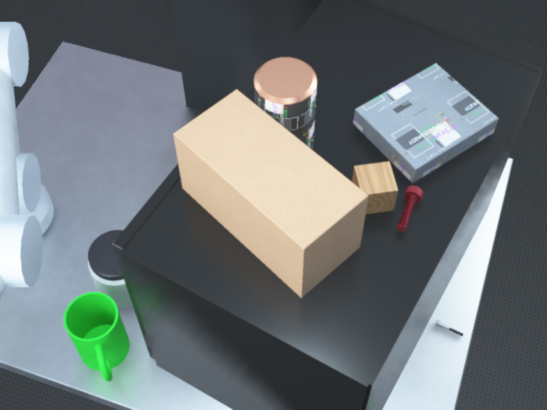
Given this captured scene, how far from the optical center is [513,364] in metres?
2.07

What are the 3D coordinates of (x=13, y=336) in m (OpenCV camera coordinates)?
(-0.374, 0.189, 1.140)

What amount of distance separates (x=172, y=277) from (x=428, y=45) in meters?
0.46

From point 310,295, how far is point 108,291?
15.83 inches

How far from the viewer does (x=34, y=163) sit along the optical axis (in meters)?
1.19

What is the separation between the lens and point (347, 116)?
95.9cm

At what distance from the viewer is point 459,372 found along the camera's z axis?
1.11 metres

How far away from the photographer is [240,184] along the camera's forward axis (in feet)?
2.57

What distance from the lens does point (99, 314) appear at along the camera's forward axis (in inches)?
43.98

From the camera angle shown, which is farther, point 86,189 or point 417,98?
point 86,189

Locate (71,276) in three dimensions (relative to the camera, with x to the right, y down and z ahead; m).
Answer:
(-0.305, 0.108, 1.194)

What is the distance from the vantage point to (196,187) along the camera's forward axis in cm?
86.3

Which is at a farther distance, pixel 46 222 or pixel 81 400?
pixel 81 400

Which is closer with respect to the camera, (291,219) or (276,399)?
(291,219)

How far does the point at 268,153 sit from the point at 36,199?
53.0cm

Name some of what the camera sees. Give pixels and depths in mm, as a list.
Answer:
- bolt (412,198): 875 mm
- can (288,95): 817 mm
- box (270,191): 777 mm

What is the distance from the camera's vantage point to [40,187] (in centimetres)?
121.6

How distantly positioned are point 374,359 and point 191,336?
24.9cm
